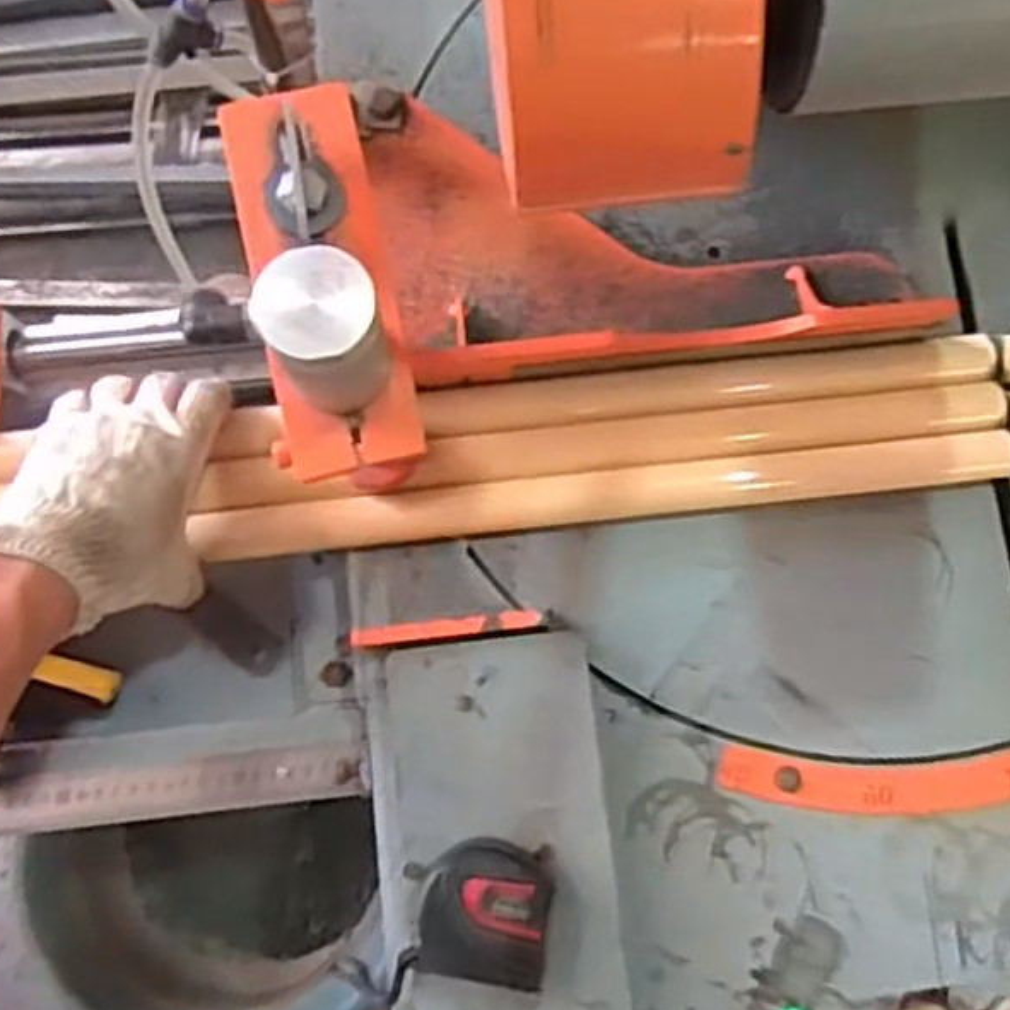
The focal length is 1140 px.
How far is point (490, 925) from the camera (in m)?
0.537
